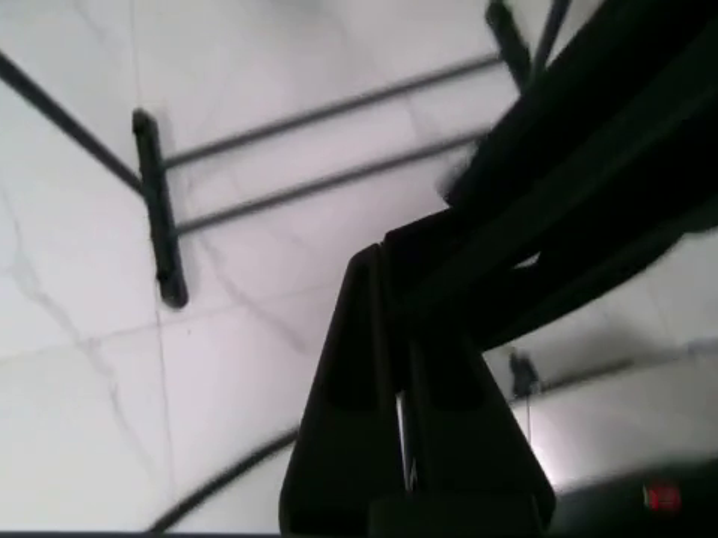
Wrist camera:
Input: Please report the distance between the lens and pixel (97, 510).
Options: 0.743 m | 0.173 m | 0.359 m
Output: 0.743 m
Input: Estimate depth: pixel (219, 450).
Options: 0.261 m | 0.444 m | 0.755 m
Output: 0.755 m
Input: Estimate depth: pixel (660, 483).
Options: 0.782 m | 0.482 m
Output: 0.482 m
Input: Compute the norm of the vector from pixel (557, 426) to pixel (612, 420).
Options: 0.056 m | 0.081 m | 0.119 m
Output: 0.056 m
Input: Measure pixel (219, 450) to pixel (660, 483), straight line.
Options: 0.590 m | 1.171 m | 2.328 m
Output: 0.590 m
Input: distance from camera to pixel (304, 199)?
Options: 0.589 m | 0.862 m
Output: 0.862 m
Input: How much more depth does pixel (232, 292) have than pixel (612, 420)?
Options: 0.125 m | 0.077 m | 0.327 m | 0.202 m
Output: 0.327 m
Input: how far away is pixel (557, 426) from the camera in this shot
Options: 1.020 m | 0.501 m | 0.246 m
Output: 0.501 m
